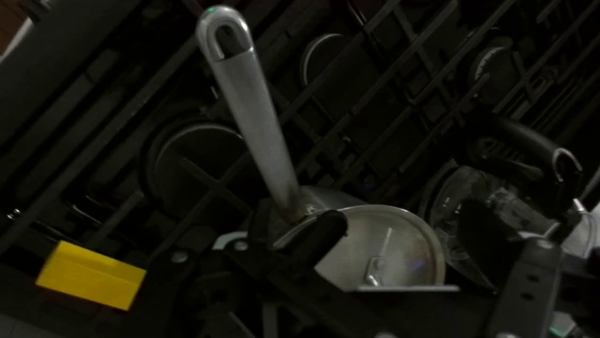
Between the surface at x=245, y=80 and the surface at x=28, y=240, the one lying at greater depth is the surface at x=28, y=240.
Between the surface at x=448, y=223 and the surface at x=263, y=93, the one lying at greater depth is the surface at x=448, y=223.
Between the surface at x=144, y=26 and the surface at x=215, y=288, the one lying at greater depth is the surface at x=144, y=26.
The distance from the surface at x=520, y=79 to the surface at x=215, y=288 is 18.7 inches.
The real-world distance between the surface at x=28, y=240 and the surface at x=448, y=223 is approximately 16.5 inches.
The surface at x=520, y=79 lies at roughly 17.3 inches from the camera.
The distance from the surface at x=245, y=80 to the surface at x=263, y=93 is 0.6 inches.
